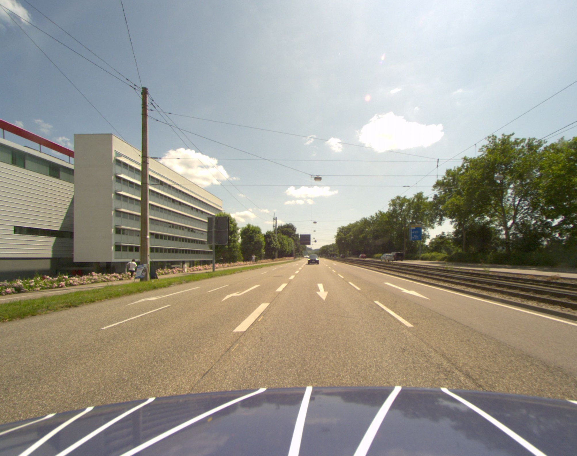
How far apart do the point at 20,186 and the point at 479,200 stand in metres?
77.7

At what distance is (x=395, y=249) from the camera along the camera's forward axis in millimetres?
74473

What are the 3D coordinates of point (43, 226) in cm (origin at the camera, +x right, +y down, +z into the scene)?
(-4974, 12, 5854)

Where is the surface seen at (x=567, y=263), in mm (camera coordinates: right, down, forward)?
(26981, 3387, 22840)

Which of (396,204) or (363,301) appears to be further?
(396,204)

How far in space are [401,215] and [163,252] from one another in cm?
6174

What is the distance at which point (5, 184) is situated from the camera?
53.0 m

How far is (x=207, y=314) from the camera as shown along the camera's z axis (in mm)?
7647

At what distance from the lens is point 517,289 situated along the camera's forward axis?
9767 millimetres

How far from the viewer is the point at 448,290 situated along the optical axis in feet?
33.0

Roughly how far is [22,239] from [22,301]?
58.9 meters

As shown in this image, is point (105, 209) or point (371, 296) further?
point (105, 209)

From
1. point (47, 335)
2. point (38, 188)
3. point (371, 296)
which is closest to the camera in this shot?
point (47, 335)

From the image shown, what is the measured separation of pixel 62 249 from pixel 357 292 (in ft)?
241

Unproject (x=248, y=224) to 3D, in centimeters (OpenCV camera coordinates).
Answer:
(-748, -43, 5231)

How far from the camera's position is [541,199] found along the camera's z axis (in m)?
28.6

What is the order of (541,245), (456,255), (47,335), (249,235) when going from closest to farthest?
1. (47,335)
2. (541,245)
3. (456,255)
4. (249,235)

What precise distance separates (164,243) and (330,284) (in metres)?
65.3

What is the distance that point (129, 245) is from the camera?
57613 millimetres

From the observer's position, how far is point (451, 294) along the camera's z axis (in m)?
9.49

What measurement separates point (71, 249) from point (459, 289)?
77891 mm

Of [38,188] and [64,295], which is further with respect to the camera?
[38,188]

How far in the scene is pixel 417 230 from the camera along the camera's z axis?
56094 millimetres
